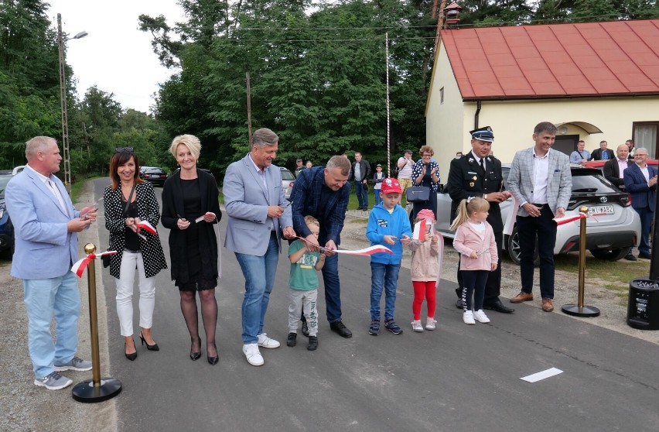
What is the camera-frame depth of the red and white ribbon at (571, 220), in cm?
613.7
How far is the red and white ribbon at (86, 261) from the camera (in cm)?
394.5
